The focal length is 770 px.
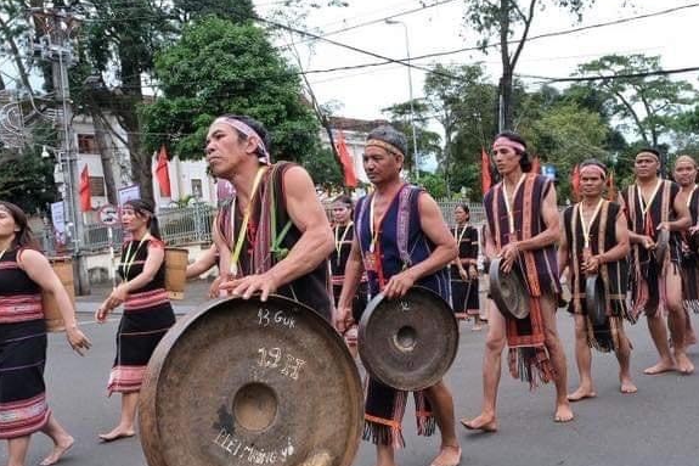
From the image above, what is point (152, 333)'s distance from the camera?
18.9 ft

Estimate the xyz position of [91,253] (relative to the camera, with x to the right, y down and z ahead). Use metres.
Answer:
(-9.31, 0.76, 28.49)

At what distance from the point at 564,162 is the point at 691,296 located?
102 ft

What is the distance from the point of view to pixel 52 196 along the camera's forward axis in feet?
114

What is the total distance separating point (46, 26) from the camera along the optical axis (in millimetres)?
21689

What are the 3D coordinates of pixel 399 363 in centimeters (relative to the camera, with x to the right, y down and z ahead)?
(26, 68, 398)

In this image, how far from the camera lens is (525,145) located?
517 centimetres

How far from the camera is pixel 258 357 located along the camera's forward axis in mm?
2539

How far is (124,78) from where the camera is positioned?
2621 cm

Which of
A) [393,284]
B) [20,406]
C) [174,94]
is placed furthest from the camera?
[174,94]

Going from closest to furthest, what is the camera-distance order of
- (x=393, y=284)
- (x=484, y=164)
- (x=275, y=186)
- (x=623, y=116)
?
(x=275, y=186) → (x=393, y=284) → (x=484, y=164) → (x=623, y=116)

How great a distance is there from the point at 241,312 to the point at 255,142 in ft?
2.87

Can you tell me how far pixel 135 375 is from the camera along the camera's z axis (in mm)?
5736

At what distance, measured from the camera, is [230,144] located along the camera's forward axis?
10.1ft

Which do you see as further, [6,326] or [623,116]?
[623,116]

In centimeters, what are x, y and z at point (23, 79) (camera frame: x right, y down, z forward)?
(-1241, -584, 3041)

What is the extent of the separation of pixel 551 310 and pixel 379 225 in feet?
5.16

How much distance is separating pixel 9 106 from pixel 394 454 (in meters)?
20.8

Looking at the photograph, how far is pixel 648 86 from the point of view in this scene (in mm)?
49629

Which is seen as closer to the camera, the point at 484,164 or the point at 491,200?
the point at 491,200

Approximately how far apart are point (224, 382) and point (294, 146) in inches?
797

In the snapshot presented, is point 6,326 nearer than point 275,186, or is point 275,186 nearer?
point 275,186

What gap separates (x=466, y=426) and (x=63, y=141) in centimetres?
1951
